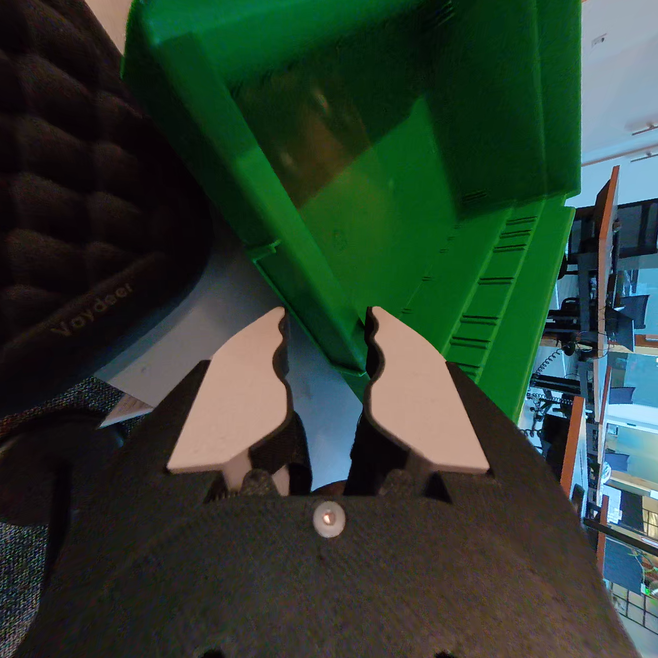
Depth check: is point x=203, y=422 in front of point x=372, y=484 from the camera's point of view?
yes

Depth check: is point x=61, y=32 in front of point x=621, y=268 from the camera's point of view?
yes

Depth check: is point x=219, y=162 in front of point x=283, y=582 from the camera's point of view?
no

Need depth of point x=110, y=201 from the camera. (Unit: m)
0.091 m

How far is point x=110, y=201 located from point x=372, y=484 in m?
0.183 m

